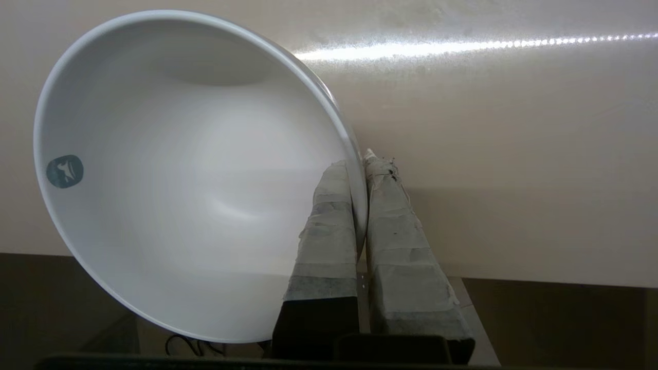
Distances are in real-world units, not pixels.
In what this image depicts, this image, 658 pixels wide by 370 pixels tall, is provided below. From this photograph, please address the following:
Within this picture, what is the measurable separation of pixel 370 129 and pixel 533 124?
10.7cm

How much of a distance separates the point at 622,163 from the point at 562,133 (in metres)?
0.043

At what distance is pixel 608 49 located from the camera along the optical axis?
0.202 meters

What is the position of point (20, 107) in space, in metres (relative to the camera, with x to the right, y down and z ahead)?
(-0.261, -0.068, 0.277)

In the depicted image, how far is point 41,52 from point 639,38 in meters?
0.426

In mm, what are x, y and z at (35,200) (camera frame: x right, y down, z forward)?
(-260, 11, 291)

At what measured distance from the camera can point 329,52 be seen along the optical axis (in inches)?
8.98

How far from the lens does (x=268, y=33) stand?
0.231 meters

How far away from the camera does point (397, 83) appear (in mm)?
225

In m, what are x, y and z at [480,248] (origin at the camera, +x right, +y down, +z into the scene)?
(0.110, 0.044, 0.239)

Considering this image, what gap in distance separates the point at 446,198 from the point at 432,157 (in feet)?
0.103

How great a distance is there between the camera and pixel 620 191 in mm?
216

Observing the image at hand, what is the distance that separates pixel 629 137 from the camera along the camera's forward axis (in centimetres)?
20.9

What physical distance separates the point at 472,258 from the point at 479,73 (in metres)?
0.129

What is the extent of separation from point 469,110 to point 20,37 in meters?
0.353

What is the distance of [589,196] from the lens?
0.219 m

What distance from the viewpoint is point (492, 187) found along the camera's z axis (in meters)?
0.228

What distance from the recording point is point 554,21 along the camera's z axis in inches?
8.01
